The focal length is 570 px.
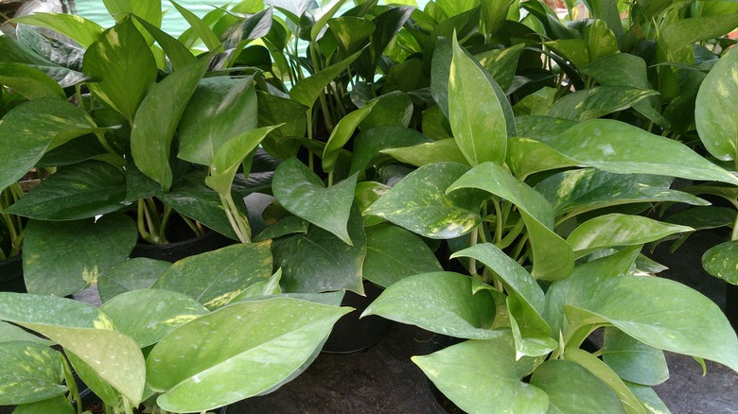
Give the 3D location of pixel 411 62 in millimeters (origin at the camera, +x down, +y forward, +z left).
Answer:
(-219, 863, -64)

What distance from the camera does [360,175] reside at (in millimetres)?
720

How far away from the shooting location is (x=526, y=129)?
25.3 inches

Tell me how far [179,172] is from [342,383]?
1.13 feet

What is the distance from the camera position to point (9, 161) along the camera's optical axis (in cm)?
60

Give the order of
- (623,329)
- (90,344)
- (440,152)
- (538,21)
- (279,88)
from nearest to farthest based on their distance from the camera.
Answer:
1. (90,344)
2. (623,329)
3. (440,152)
4. (279,88)
5. (538,21)

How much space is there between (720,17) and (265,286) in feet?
2.16

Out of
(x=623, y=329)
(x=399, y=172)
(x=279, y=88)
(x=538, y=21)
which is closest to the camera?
(x=623, y=329)

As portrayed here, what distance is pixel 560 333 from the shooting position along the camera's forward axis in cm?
48

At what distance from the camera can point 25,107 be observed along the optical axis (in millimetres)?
632

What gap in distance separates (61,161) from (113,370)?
17.2 inches

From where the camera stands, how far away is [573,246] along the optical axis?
558 millimetres

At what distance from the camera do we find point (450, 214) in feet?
1.79

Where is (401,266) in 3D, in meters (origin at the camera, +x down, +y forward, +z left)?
(0.07, 0.63, -0.04)

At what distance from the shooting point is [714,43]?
43.3 inches

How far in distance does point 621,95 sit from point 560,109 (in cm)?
8

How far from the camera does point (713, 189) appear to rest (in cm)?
73

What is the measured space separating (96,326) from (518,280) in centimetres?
33

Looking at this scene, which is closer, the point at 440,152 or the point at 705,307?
the point at 705,307

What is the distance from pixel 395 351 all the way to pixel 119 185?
427 millimetres

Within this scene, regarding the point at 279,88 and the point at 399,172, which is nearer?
the point at 399,172

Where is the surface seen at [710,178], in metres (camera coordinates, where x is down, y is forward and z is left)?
(-0.02, 0.44, -0.26)

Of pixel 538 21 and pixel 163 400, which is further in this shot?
pixel 538 21
